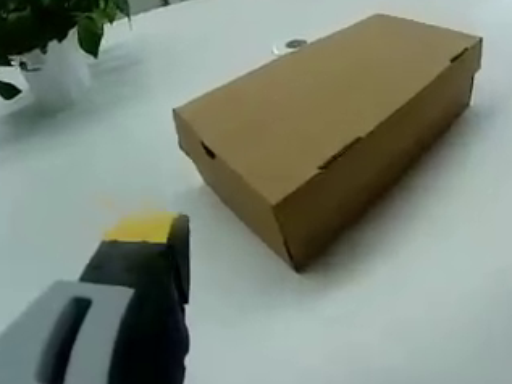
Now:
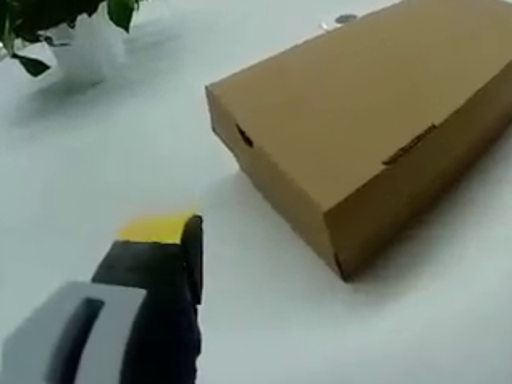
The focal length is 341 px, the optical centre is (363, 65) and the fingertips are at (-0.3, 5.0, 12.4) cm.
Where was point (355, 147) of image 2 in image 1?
[300, 156]
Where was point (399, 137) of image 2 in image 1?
[333, 147]
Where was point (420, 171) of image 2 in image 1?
[351, 178]
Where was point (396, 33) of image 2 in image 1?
[336, 59]
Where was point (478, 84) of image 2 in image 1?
[401, 102]
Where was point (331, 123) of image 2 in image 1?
[279, 137]
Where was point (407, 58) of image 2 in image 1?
[344, 82]
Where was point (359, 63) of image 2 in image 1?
[303, 87]
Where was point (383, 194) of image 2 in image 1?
[321, 195]
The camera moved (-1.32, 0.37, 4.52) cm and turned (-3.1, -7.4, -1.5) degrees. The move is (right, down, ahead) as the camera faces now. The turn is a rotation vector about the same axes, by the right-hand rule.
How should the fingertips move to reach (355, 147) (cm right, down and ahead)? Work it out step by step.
Match in image 1: (300, 156)
Lens distortion: too large to triangulate
Depth ≈ 17.9 cm
Right of the camera = (x - centre x) × depth / focal length = (355 - 363) × 17.9 / 341 = -0.4 cm
Down from the camera = (y - centre y) × depth / focal length = (147 - 65) × 17.9 / 341 = 4.3 cm
Offset = (right, down, depth) - fingertips = (-0.4, 4.3, 17.9) - (-0.3, 5.0, 12.4) = (-0.1, -0.7, 5.5) cm
Between the fingers? no
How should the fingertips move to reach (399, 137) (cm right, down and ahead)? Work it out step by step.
Match in image 1: (333, 147)
Lens distortion: too large to triangulate
Depth ≈ 18.2 cm
Right of the camera ≈ 2.0 cm
Down from the camera ≈ 4.0 cm
Offset = (right, down, depth) - fingertips = (2.0, 4.0, 18.2) - (-0.3, 5.0, 12.4) = (2.3, -1.0, 5.8) cm
Between the fingers? no
